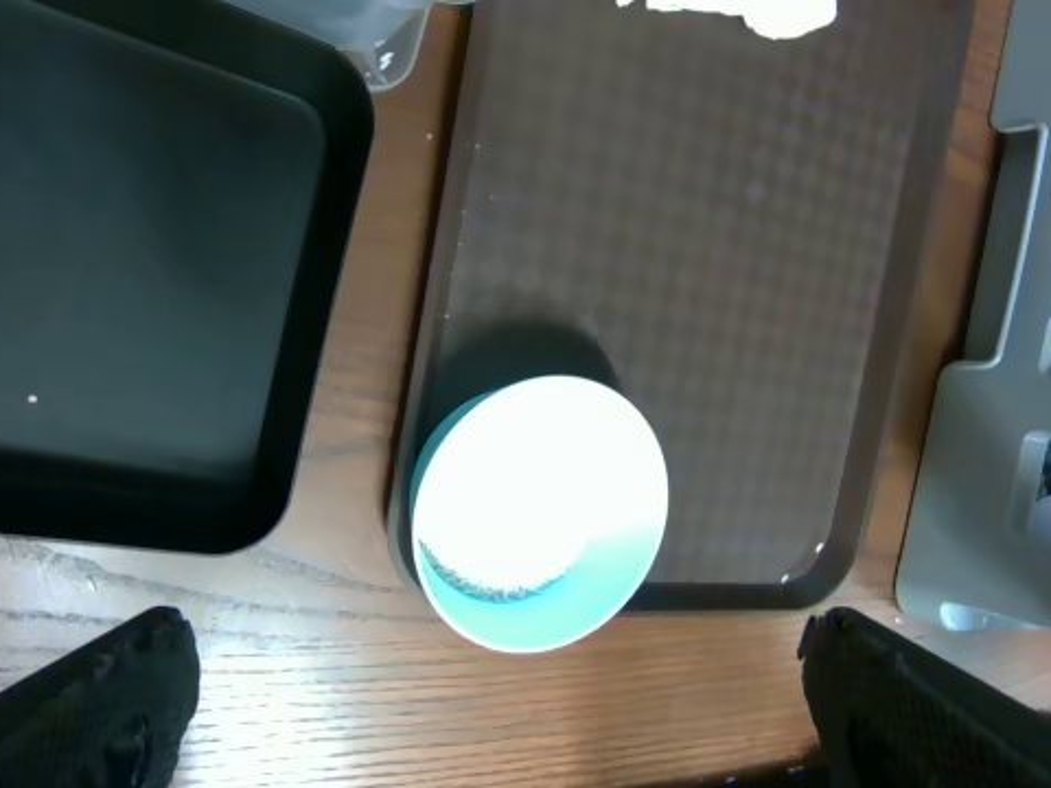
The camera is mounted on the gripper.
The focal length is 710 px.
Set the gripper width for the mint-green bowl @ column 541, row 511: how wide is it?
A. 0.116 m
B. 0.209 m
A.
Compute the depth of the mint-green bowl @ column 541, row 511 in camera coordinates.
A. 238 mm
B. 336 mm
B.
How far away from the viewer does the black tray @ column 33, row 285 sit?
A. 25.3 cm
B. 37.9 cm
A.
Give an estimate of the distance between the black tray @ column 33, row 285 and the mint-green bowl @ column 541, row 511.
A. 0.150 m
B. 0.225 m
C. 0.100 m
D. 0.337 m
B.
